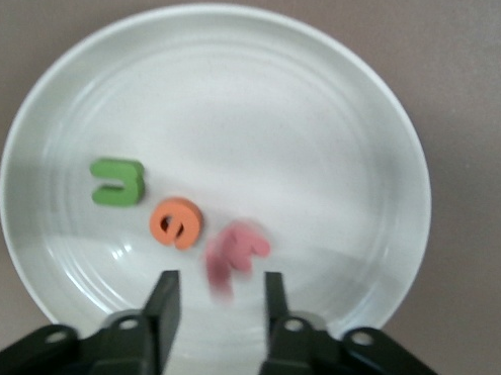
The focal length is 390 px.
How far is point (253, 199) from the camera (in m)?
0.20
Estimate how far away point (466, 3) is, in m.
0.17
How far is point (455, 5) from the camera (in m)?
0.18
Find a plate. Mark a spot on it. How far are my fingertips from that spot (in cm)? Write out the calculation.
Where the fingertips would meet: at (223, 295), depth ~ 16.4 cm
Plate: at (250, 116), depth ~ 18.6 cm
Ahead = object depth - fingertip depth = 18.6 - 16.4 = 2.2 cm
Right of the fingertips ~ 1.1 cm
Down from the fingertips ~ -7.7 cm
Total distance = sqrt(ahead**2 + right**2 + down**2) = sqrt(2.2**2 + 1.1**2 + (-7.7)**2) = 8.1 cm
